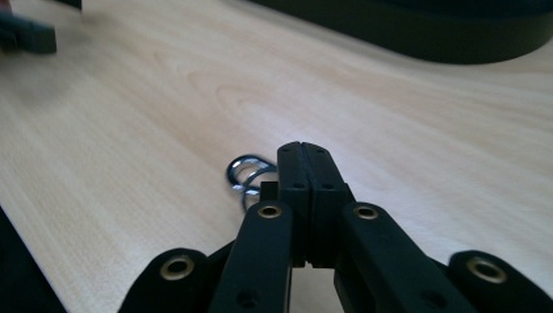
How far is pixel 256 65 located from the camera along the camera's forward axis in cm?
20.4

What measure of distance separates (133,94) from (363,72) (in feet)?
0.526

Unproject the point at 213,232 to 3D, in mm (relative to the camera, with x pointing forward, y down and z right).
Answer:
(138, 37, -30)

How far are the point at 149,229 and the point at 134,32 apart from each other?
191mm

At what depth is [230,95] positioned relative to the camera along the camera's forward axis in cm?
19.0

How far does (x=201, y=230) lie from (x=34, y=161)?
0.419ft

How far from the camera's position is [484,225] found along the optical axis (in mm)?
124

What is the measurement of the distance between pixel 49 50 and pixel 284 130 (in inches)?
7.23

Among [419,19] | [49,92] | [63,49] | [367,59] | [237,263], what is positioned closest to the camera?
[237,263]

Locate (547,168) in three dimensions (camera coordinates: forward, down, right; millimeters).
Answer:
(135, 6, 129)

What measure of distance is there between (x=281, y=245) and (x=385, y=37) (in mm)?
175

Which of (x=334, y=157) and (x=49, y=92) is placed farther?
(x=49, y=92)

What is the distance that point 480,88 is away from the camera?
0.167 m

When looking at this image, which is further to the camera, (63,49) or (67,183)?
(63,49)

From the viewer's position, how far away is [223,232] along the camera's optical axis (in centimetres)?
13.7

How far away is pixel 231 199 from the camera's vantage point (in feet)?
0.482

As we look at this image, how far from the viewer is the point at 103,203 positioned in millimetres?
155

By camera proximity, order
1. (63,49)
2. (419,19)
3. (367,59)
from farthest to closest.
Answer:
1. (63,49)
2. (367,59)
3. (419,19)

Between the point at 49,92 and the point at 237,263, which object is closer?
the point at 237,263

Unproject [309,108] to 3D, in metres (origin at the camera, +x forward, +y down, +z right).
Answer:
(0.175, -0.029, 0.020)

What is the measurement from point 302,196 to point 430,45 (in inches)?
5.99

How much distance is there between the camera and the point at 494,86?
16.7 centimetres

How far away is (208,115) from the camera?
0.599ft
